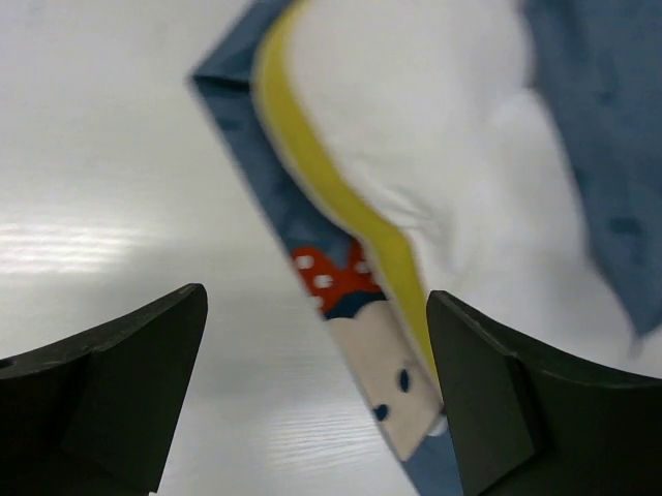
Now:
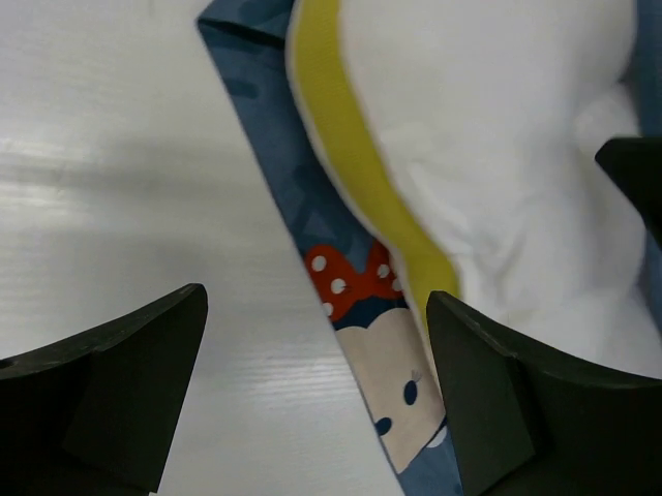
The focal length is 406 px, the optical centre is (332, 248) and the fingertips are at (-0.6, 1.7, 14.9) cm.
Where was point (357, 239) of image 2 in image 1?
[337, 240]
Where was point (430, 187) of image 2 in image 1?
[373, 175]
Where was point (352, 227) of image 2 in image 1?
[331, 231]
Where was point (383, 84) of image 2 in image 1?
[330, 99]
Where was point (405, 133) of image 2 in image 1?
[348, 136]
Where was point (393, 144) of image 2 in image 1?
[339, 145]
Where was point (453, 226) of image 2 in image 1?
[397, 203]
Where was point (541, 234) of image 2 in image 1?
[476, 201]
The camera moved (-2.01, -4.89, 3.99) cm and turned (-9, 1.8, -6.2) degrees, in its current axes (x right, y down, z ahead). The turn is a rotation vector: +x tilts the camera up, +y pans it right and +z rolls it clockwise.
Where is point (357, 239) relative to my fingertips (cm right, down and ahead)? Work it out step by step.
In image 1: (337, 240)
Lens distortion: small
Without the rotation = (337, 240) rotated by (9, -1.8, 6.2) degrees = (329, 175)
Disparity in y = 175 − 239 = -64 px
Pixels from centre = 175 − 248 = -73 px
Depth = (focal length × move down − pixels from centre × move ahead) / disparity = (406 × (-4.89) − (-73) × 3.99) / (-64) = (-1985.34 − (-291.27)) / (-64) = -1694.07 / (-64) = 26.5 cm
Right of the camera = (x − centre x) × depth / focal length = (357 − 332) × 26.5 / 406 = 1.6 cm
Down from the camera = (y − centre y) × depth / focal length = (239 − 248) × 26.5 / 406 = -0.6 cm
Offset = (right, down, depth) − fingertips = (1.6, -0.6, 26.5) − (-0.6, 1.7, 14.9) = (2.2, -2.3, 11.6) cm
Between the fingers? no
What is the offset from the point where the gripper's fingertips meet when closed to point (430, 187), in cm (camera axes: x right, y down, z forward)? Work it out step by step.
In image 1: (373, 175)
Lens distortion: small
Without the rotation = (373, 175) rotated by (9, -1.8, 6.2) degrees = (373, 112)
Disparity in y = 112 − 187 = -75 px
Pixels from centre = 112 − 248 = -136 px
Depth = (focal length × move down − pixels from centre × move ahead) / disparity = (406 × (-4.89) − (-136) × 3.99) / (-75) = (-1985.34 − (-542.64)) / (-75) = -1442.7 / (-75) = 19.2 cm
Right of the camera = (x − centre x) × depth / focal length = (430 − 332) × 19.2 / 406 = 4.6 cm
Down from the camera = (y − centre y) × depth / focal length = (187 − 248) × 19.2 / 406 = -2.9 cm
Offset = (right, down, depth) − fingertips = (4.6, -2.9, 19.2) − (-0.6, 1.7, 14.9) = (5.2, -4.6, 4.3) cm
Between the fingers? no
